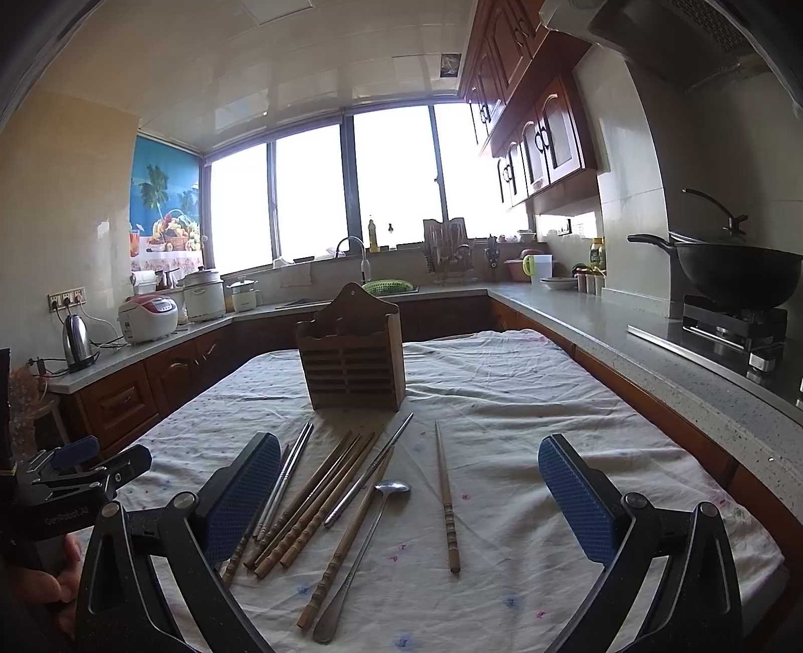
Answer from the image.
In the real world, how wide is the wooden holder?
Around 15.5 centimetres
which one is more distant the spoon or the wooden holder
The wooden holder
